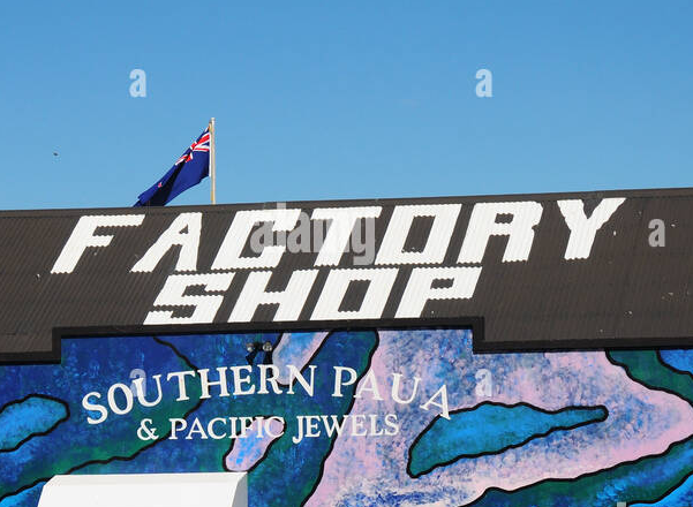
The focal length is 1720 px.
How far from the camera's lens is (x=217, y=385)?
23.6 metres

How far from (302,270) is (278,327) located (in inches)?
79.2

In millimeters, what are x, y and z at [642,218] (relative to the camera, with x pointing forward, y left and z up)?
(26001, -4471, 529)

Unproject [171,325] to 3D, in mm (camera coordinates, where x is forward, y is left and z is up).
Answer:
(23878, 2446, -1006)

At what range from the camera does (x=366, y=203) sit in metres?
26.9

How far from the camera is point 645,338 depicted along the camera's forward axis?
75.2 ft

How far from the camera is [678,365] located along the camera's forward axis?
22753 millimetres

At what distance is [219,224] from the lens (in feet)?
88.6

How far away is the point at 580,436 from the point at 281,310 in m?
4.57

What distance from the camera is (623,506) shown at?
22.6m

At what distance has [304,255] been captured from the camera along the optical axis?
84.9 feet

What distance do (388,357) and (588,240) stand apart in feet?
13.6

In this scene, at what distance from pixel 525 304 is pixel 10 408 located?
24.1 feet

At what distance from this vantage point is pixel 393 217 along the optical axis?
26.6m

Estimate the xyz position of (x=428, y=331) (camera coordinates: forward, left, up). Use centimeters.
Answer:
(2331, -111, -106)

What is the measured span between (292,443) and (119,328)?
2904 mm

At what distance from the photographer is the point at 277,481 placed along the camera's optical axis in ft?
76.5

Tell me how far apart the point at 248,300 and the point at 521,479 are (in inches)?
187
